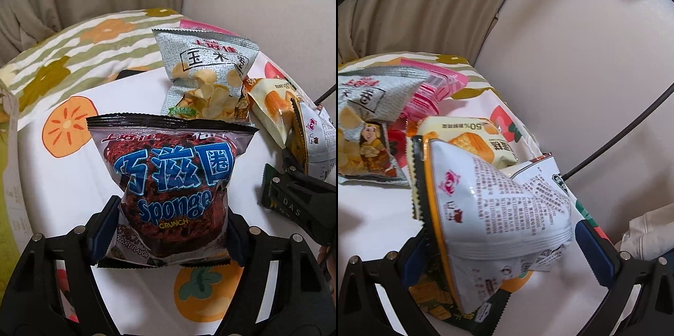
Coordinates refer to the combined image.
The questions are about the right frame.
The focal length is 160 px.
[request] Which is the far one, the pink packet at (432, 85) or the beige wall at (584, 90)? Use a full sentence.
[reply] Seen from the camera, of the pink packet at (432, 85) and the beige wall at (584, 90) the further one is the beige wall.
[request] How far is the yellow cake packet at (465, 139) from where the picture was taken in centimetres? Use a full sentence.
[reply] The yellow cake packet at (465, 139) has a depth from the camera of 13.0 centimetres.
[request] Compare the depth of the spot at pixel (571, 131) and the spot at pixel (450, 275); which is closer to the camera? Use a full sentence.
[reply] Between the spot at pixel (571, 131) and the spot at pixel (450, 275), the one more in the foreground is the spot at pixel (450, 275).
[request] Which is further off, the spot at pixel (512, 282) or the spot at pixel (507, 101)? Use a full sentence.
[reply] From the camera's viewpoint, the farther of the spot at pixel (512, 282) and the spot at pixel (507, 101) is the spot at pixel (507, 101).
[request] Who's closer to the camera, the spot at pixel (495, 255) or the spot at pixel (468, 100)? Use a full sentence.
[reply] In this photo, of the spot at pixel (495, 255) and the spot at pixel (468, 100), the one closer to the camera is the spot at pixel (495, 255).
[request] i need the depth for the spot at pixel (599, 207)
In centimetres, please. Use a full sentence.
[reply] The depth at the spot at pixel (599, 207) is 59.2 centimetres.
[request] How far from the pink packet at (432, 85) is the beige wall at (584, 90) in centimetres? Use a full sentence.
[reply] The beige wall at (584, 90) and the pink packet at (432, 85) sit about 64.1 centimetres from each other.
